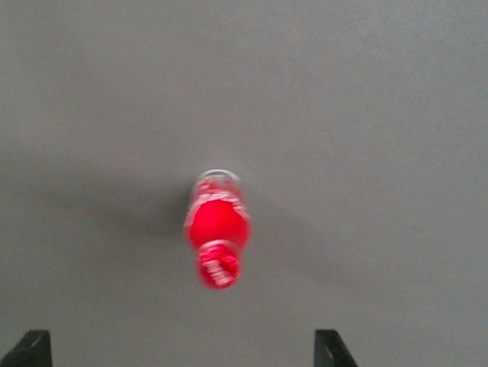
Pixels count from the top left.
Distance from the jaw tips to the bottle along the approach axis?
[a] 1.5 inches
[b] 6.8 inches
[c] 3.2 inches
b
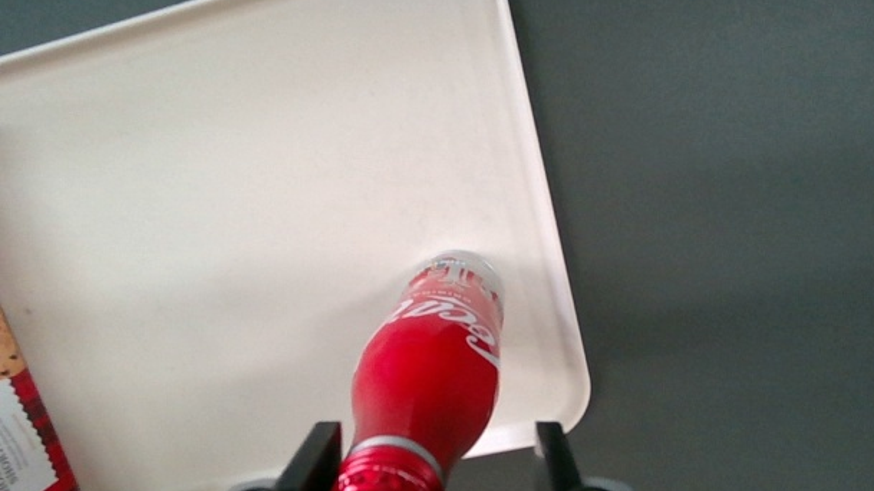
Distance from the jaw tips to the off-white tray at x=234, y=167 along the approach axis?
[a] 5.5 inches
[b] 1.3 inches
[c] 2.6 inches
a
